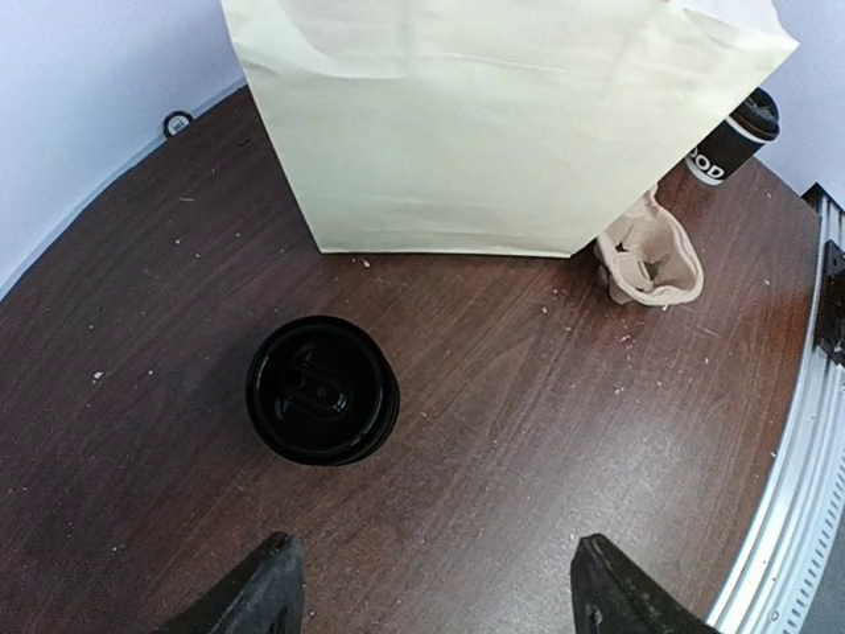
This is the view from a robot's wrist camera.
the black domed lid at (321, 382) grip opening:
0.092 meters
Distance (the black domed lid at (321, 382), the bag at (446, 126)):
0.168 meters
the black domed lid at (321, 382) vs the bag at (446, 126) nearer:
the bag
